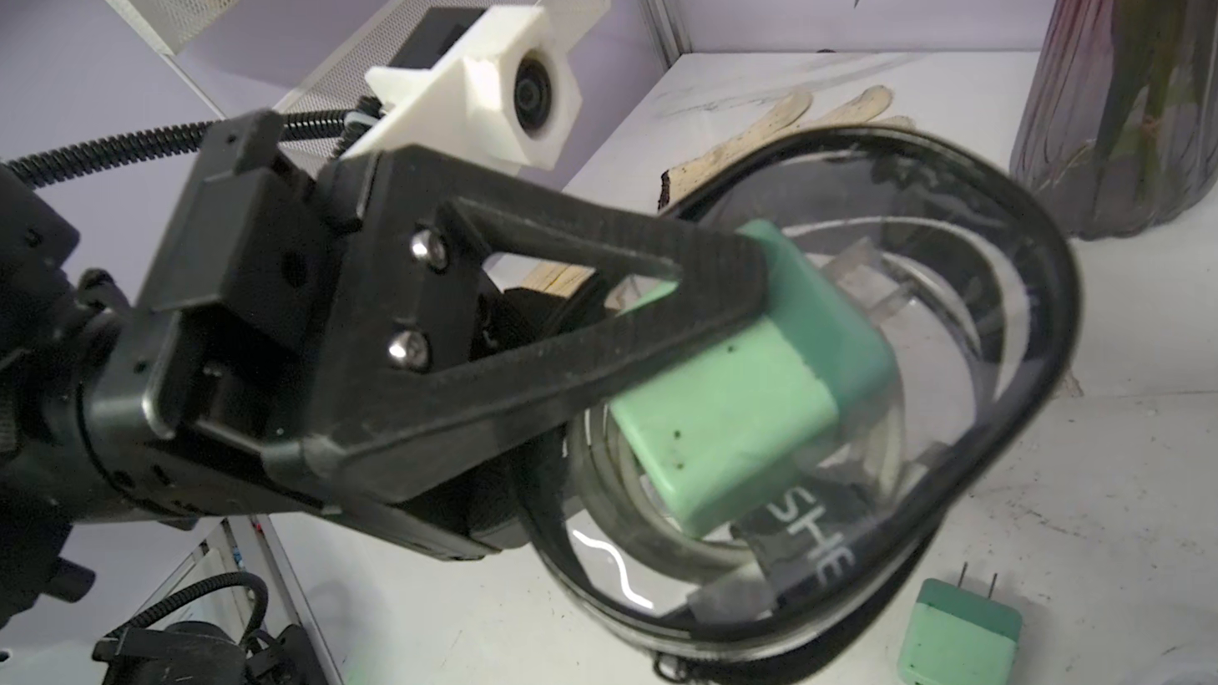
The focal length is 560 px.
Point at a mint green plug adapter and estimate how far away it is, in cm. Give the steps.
Pixel: (729, 423)
Endpoints: (648, 475), (837, 290)
Size in pixels = √((837 − 648)² + (475 − 290)²) = 264 px
Physical size ≈ 4.5 cm
Depth = focal length × physical size ÷ size in pixels = 560 × 4.5 ÷ 264 = 9.5 cm
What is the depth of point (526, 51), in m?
0.16
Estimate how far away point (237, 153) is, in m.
0.10
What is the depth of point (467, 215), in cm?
11.2
